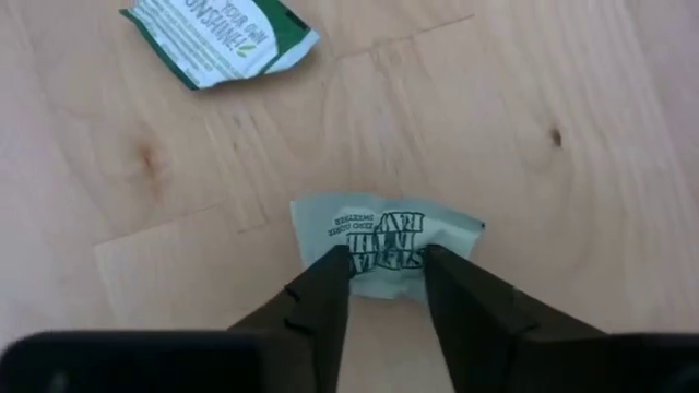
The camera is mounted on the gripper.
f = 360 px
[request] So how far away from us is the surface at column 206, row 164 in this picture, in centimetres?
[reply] 9.1 cm
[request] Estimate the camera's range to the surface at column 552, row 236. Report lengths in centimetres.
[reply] 9.1 cm
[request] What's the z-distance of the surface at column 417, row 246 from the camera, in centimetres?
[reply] 9.2 cm
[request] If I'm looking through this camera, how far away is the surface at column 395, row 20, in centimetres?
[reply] 8.9 cm
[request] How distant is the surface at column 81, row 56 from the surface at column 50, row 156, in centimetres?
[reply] 2.7 cm
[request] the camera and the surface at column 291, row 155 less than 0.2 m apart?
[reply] yep
